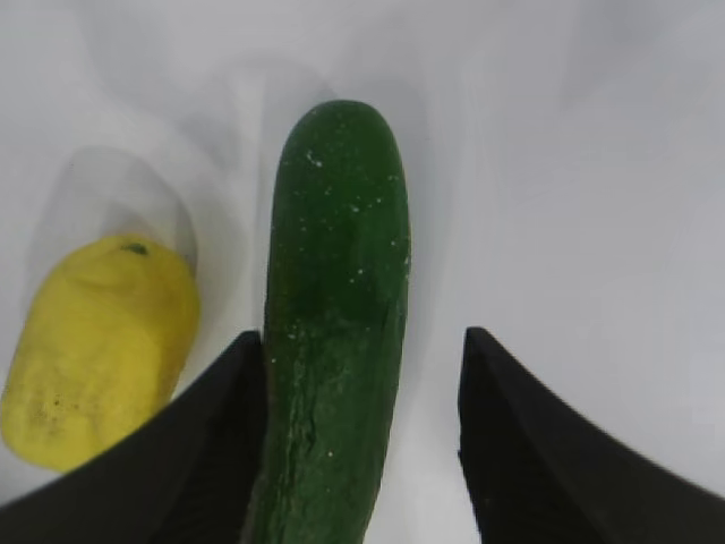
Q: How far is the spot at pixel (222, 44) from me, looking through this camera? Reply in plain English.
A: The camera is 170 mm from the spot at pixel (222, 44).
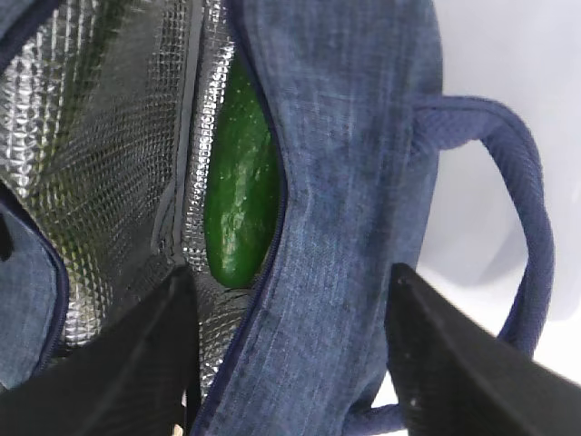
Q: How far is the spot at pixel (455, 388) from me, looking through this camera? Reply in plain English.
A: The camera is 73 mm from the spot at pixel (455, 388).
